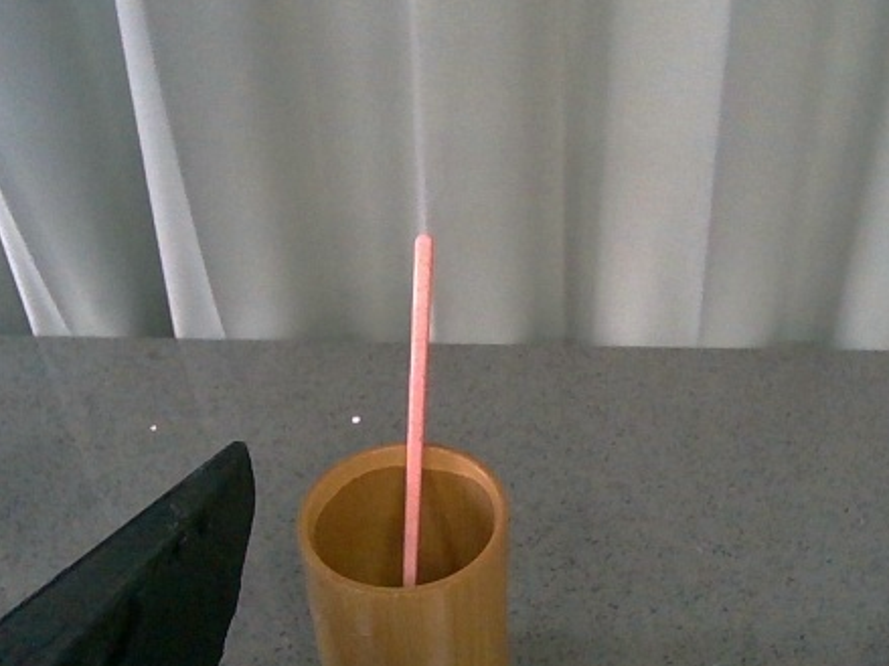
To back off from the cup, should the gripper head left or right in the camera's view?
=> Right
Suppose the cup stays put and the gripper edges left from the camera's view. Does the gap between them shrink?
=> Yes
